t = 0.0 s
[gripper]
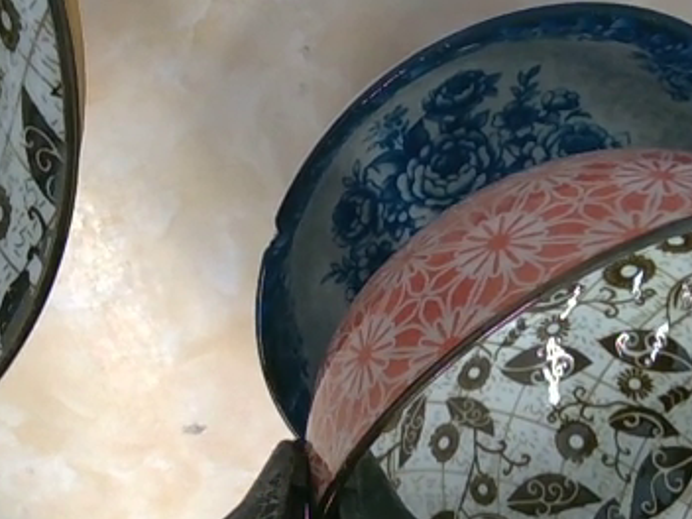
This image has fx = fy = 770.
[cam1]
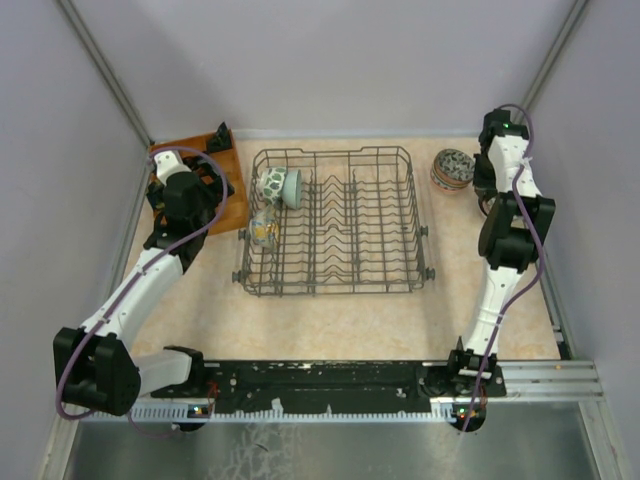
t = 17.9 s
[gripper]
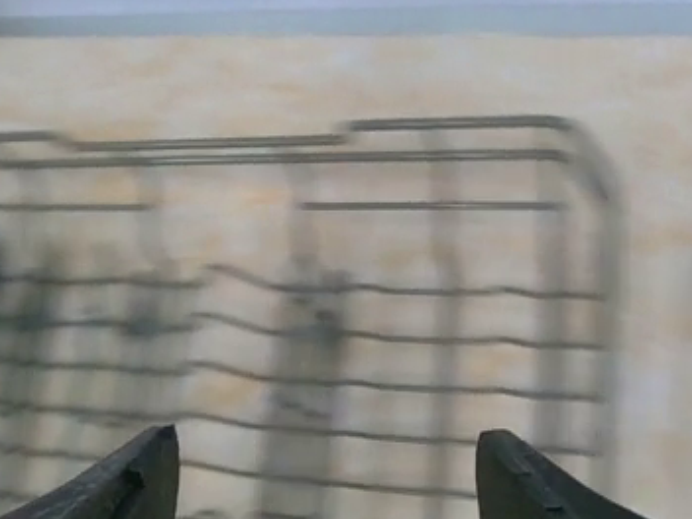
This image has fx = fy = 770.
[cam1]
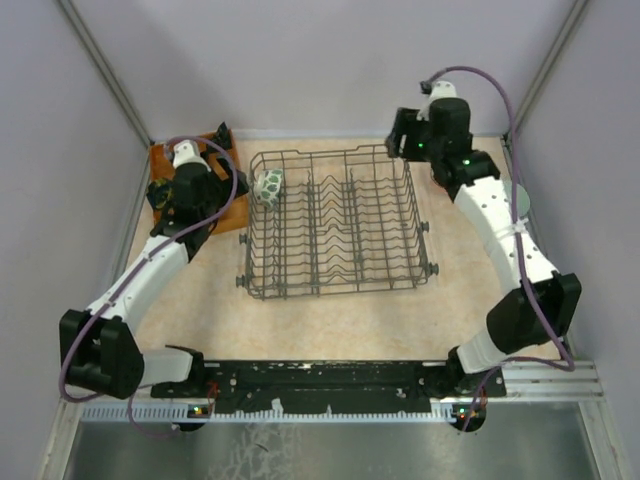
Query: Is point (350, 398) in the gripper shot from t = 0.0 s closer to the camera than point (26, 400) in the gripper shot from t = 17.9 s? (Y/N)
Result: Y
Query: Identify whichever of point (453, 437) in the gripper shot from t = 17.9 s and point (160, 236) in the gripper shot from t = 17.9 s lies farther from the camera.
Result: Point (160, 236) in the gripper shot from t = 17.9 s
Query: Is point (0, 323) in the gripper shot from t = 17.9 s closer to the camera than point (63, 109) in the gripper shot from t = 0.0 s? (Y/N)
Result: N
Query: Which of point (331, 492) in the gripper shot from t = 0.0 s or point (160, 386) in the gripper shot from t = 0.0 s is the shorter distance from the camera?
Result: Point (331, 492) in the gripper shot from t = 0.0 s
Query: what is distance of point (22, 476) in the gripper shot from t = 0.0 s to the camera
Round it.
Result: 9 inches
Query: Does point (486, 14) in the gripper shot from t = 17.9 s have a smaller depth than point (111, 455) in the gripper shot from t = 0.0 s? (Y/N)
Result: N
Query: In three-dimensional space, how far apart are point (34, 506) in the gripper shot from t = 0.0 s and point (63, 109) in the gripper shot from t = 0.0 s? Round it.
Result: 7 inches
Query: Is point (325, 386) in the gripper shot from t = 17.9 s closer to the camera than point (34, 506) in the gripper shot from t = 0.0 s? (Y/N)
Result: N
